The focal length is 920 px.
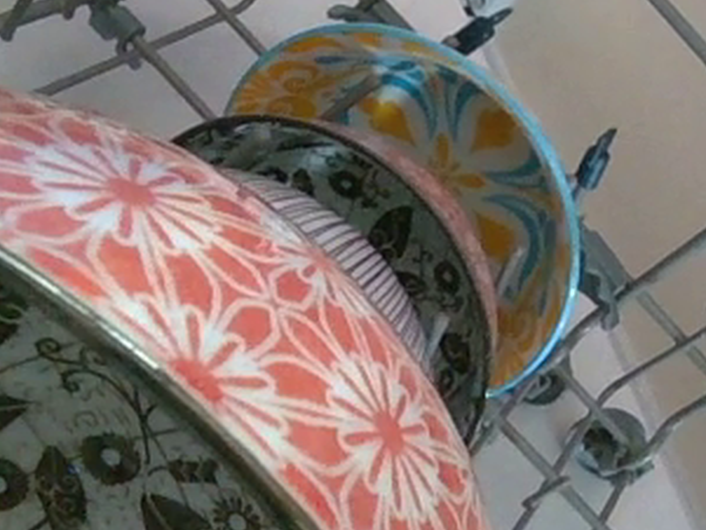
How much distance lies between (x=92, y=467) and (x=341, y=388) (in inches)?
3.22

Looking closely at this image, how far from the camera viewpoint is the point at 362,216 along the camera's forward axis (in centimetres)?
22.0

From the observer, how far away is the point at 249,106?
0.929 feet

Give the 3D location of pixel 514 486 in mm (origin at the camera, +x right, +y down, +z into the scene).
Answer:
(61, 84, 340)

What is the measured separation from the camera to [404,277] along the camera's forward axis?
21.8 cm

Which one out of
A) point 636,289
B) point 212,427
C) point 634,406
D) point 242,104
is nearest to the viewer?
point 212,427

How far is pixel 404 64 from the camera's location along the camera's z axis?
273 millimetres

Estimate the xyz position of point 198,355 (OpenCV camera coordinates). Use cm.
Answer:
(-1.0, 0.6, 6.1)

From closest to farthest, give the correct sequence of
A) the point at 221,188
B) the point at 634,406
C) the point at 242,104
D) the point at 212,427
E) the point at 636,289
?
the point at 212,427 < the point at 221,188 < the point at 242,104 < the point at 636,289 < the point at 634,406

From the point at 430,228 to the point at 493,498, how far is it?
14.9 cm

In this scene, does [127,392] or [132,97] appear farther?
[132,97]

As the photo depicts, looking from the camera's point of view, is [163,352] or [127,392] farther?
[127,392]

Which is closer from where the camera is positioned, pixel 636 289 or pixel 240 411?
pixel 240 411

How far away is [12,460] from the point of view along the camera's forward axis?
14.0cm

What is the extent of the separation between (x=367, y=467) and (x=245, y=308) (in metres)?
0.015

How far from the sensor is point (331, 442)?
0.215ft

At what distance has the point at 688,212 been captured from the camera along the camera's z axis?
0.481m

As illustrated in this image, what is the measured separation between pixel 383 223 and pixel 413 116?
82 millimetres

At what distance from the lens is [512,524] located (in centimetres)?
32.7

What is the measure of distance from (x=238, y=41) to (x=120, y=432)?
0.861 ft

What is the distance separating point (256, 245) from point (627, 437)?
1.030 ft

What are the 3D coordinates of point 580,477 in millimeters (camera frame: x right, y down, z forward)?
(91, 85, 358)

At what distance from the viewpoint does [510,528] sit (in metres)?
0.325
